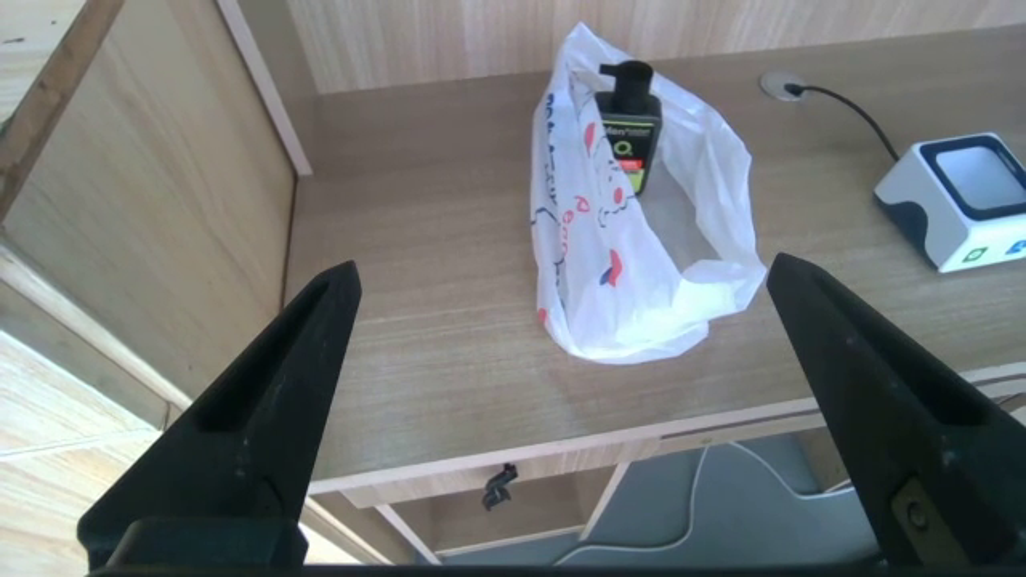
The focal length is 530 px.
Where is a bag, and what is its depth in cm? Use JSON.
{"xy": [642, 305], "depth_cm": 32.4}
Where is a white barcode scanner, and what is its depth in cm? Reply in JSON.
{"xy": [962, 201], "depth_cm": 45.0}
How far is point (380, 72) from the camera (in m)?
0.622
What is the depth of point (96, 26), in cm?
25.5
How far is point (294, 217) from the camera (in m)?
0.520
